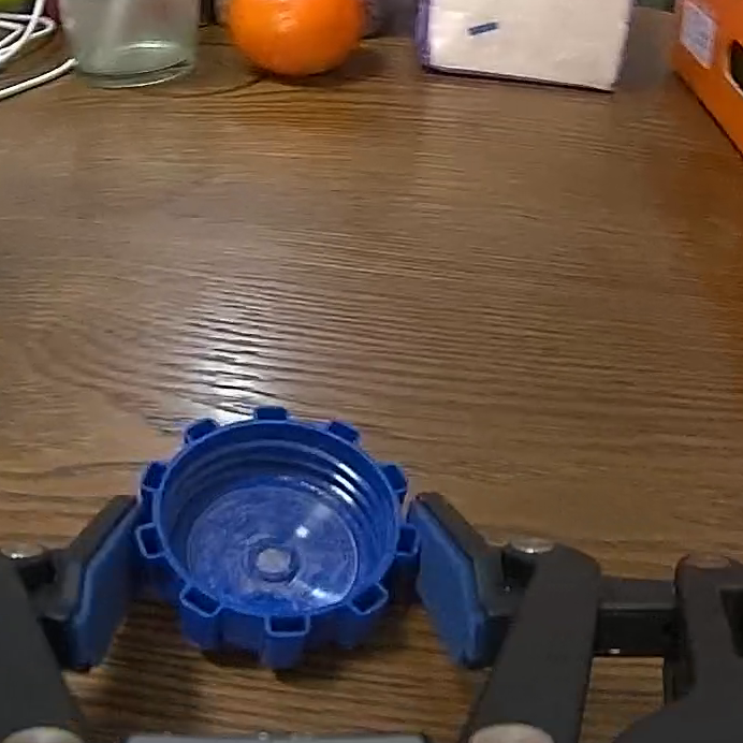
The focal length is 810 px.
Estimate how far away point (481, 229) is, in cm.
26.5
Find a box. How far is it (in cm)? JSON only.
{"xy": [490, 11], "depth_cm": 35.0}
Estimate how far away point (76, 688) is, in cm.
14.1
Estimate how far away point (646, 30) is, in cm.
45.0
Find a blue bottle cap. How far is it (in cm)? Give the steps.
Position in the image: (275, 534)
Edges: (147, 565), (401, 508)
Size in pixels = sqrt((401 - 147)**2 + (565 - 508)**2) = 260 px
Actual size ~ 4.7 cm
Distance from the camera = focal length * actual size / size in pixels = 810 * 4.7 / 260 = 14.6 cm
